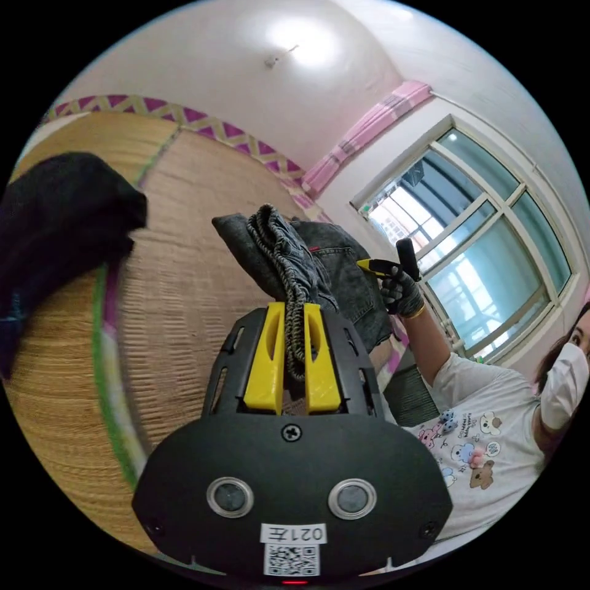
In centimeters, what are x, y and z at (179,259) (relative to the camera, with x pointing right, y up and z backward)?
(-24.4, 8.1, -30.2)

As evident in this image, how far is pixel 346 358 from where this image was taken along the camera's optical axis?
79mm

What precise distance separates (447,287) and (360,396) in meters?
1.868

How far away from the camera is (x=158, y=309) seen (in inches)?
9.00

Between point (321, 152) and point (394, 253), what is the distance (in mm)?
1491

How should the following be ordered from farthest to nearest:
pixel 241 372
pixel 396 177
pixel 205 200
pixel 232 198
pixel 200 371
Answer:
pixel 396 177 → pixel 232 198 → pixel 205 200 → pixel 200 371 → pixel 241 372

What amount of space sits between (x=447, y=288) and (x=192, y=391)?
6.340ft

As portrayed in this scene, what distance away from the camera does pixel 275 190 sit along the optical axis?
1058mm

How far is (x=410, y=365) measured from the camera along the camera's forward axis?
3.943ft

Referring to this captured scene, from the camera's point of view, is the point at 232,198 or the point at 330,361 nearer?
the point at 330,361

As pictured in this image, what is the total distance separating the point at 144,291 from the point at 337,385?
0.317 metres

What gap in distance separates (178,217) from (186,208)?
0.204 feet

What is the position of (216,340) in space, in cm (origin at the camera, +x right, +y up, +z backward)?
(-14.2, -7.2, -27.6)

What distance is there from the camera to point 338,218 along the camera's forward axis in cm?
171.4

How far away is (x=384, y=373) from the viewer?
60.1cm

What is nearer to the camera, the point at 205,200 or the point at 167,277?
the point at 167,277

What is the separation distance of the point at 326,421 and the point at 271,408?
0.076 feet

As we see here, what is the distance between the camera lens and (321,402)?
6.2cm

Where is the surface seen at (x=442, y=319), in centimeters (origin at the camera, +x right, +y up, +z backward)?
(129.7, -18.0, -124.2)

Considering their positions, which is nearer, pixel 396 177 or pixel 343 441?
pixel 343 441

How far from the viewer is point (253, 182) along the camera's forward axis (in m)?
0.891

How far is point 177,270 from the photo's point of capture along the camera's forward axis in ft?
0.943

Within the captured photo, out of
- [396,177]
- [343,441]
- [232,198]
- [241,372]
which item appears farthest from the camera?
[396,177]
